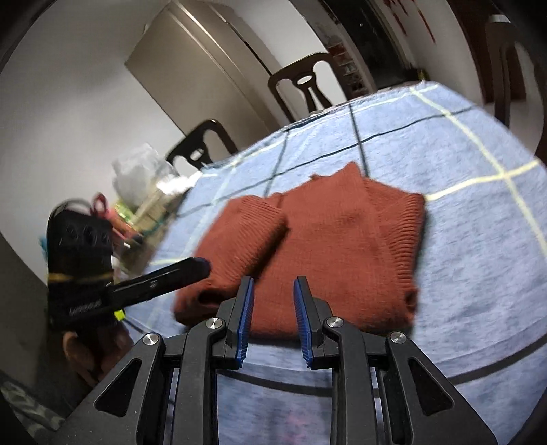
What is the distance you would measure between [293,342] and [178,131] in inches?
59.15

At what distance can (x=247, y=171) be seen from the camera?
1.529ft

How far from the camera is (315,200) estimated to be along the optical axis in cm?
23.6

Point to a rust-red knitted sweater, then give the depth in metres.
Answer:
(328, 240), 0.183 metres

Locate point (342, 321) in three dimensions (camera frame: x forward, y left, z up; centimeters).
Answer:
(7.7, -2.9, -3.7)

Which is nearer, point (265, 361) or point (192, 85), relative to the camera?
point (265, 361)

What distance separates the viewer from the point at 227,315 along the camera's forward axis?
0.086m

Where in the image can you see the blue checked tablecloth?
(479, 212)

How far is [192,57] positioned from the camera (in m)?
0.840

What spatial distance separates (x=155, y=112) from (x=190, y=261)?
1.454 m

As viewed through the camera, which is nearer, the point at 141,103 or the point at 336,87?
the point at 141,103

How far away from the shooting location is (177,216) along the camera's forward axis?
54.9cm

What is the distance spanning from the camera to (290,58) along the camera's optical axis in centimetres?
140.3

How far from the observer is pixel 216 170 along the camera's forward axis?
0.610 meters

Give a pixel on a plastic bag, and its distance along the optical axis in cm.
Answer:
[144, 171], 84.4 cm

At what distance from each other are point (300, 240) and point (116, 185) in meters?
1.051

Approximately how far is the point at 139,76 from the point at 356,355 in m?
1.688

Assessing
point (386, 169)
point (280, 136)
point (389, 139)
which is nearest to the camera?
point (386, 169)

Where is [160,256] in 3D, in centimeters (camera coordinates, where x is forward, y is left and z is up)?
(44.3, 26.1, -6.2)

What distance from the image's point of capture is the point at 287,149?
16.33 inches
